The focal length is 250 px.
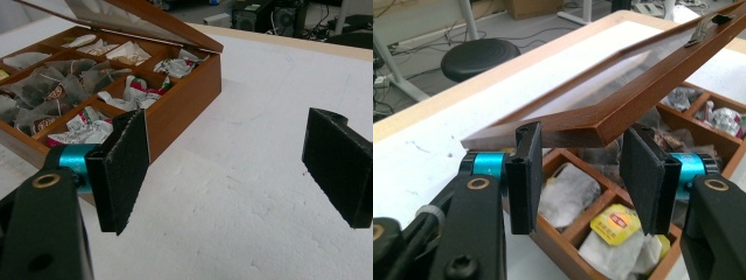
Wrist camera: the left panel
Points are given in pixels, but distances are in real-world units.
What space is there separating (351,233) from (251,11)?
1.52 meters

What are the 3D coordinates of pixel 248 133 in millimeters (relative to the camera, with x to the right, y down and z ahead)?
(64, -7, 255)

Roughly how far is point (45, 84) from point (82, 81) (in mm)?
39

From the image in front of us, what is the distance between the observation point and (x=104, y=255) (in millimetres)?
184

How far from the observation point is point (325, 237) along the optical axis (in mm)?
168

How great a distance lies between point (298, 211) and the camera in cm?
18.5

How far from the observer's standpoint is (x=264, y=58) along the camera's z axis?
362 millimetres

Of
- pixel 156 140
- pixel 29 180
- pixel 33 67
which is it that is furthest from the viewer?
pixel 33 67

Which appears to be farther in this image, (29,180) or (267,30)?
(267,30)

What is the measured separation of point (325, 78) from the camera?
306 millimetres

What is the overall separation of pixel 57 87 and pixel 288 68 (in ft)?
0.93

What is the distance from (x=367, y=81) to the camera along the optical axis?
0.956 ft

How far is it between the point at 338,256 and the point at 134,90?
218 millimetres

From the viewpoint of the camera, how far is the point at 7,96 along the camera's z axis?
293 millimetres

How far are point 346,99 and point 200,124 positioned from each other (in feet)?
0.55

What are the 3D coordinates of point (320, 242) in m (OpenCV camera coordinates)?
(0.092, 0.070, 0.167)

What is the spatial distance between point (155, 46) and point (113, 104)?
12.1 centimetres

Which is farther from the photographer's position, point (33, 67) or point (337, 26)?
point (337, 26)

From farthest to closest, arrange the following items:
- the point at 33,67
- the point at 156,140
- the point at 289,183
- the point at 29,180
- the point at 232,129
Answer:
the point at 33,67, the point at 232,129, the point at 156,140, the point at 289,183, the point at 29,180

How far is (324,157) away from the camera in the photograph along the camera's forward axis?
3.55 inches

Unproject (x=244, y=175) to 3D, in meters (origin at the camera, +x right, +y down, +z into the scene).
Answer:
(0.051, 0.031, 0.217)

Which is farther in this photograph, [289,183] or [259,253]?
[289,183]

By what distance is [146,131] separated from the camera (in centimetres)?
11.0
